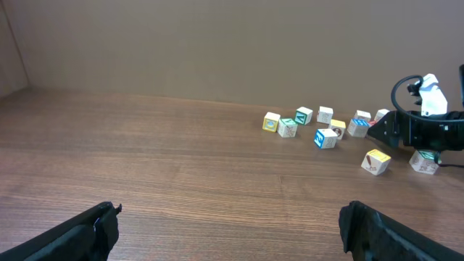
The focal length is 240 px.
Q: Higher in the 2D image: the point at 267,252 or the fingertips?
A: the fingertips
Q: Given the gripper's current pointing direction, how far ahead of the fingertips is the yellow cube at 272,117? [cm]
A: 40.7
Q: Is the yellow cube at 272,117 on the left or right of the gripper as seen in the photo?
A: right
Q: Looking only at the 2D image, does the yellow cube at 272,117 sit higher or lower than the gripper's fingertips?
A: higher
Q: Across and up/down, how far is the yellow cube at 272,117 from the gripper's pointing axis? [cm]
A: right 8.9, down 12.7
